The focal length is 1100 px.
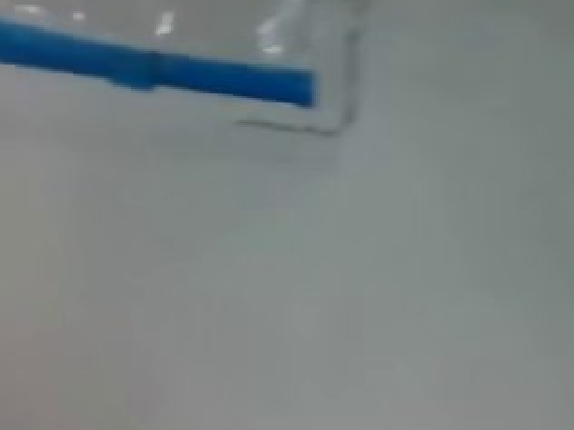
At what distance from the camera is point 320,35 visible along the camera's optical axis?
0.33 meters

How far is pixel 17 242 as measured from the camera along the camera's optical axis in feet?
1.18

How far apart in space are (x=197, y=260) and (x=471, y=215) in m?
0.08

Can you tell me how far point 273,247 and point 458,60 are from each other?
0.253 ft

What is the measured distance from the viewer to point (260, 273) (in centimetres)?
32.8

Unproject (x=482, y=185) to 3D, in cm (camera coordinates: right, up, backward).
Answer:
(5.5, 0.8, -30.7)

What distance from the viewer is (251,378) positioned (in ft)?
1.07

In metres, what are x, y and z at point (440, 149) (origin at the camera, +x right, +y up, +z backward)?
(0.044, 0.019, -0.312)

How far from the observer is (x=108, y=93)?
1.145 feet

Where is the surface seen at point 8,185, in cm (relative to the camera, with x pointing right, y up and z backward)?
(-8.8, 1.0, -36.1)

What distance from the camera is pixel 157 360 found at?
13.36 inches

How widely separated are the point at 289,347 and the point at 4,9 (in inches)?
5.71

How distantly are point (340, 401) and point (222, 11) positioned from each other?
4.87 inches

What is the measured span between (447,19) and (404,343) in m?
0.09

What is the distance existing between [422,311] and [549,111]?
0.07 metres

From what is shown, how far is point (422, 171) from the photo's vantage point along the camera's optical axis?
1.028ft

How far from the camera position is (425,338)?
30.9 cm

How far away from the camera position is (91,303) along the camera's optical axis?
34.9 centimetres
